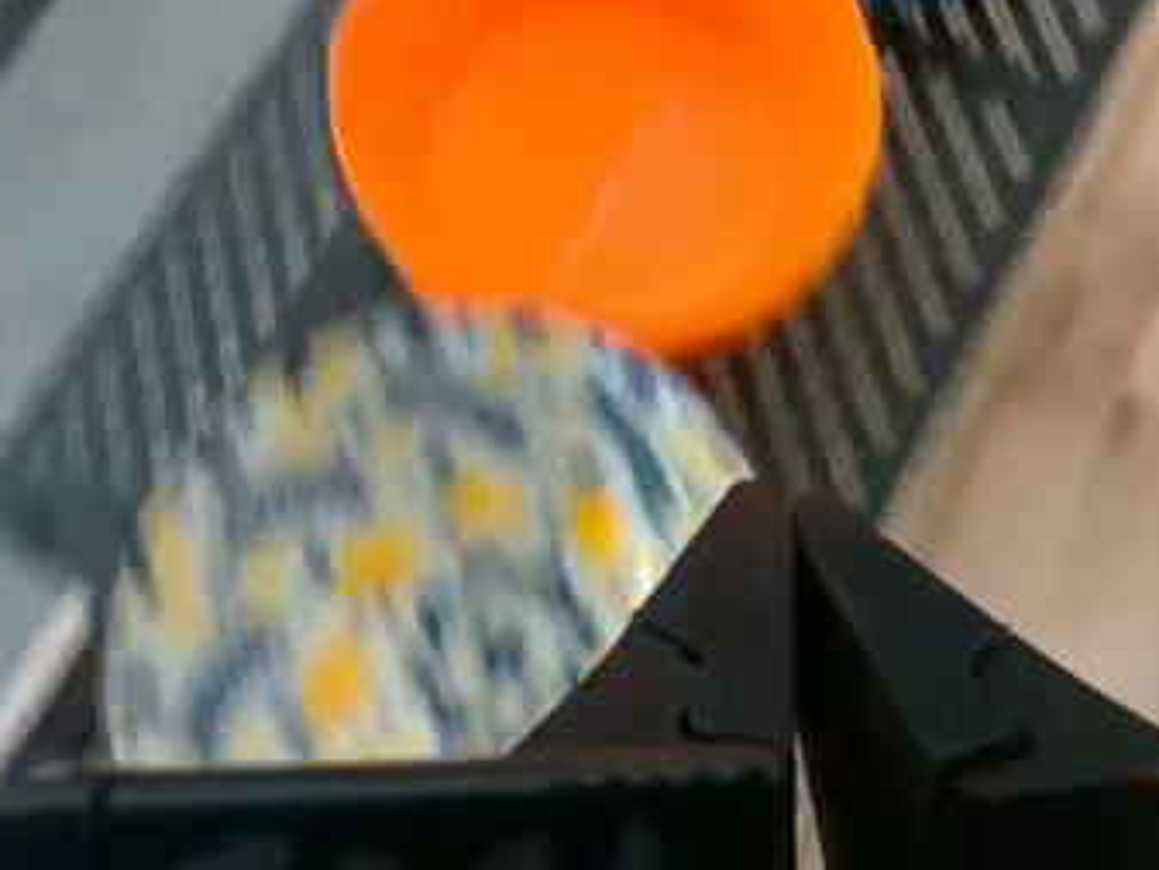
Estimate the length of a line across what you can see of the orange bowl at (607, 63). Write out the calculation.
Actual size ≈ 12.0 cm
Edge pixels: (339, 23), (873, 154)
Apparent size = √((873 - 339)² + (154 - 23)²) = 550 px
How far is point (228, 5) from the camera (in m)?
1.530
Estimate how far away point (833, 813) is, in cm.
8.3
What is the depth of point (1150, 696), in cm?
37.6
